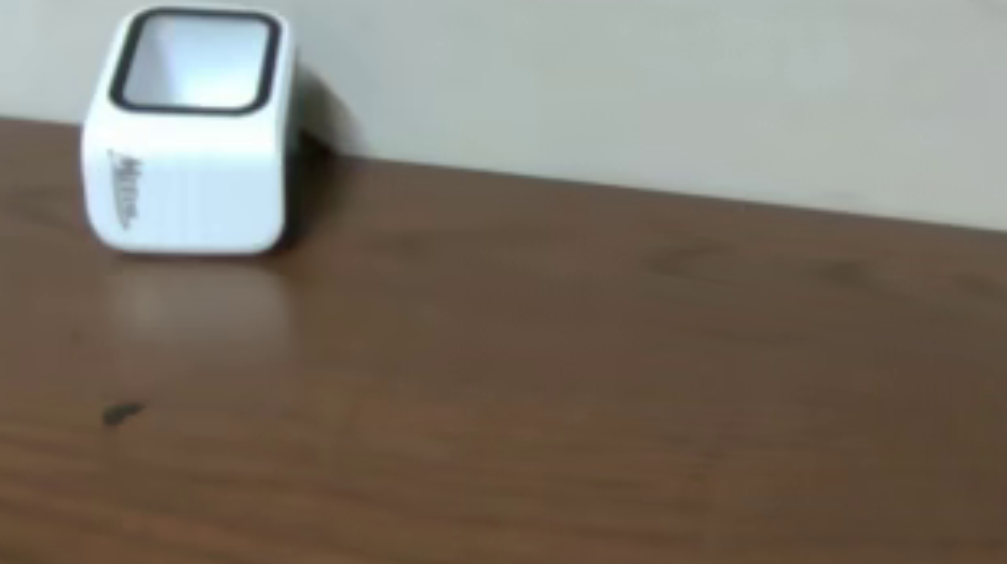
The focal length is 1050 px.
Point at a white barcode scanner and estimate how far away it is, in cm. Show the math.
Pixel: (182, 134)
Edge pixels: (86, 124), (286, 135)
Apparent size = √((286 - 86)² + (135 - 124)²) = 200 px
Actual size ≈ 8.7 cm
Distance = focal length · actual size / apparent size = 1050 · 8.7 / 200 = 45.7 cm
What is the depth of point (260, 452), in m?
0.377
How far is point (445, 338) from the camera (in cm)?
45.3
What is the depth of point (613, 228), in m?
0.563
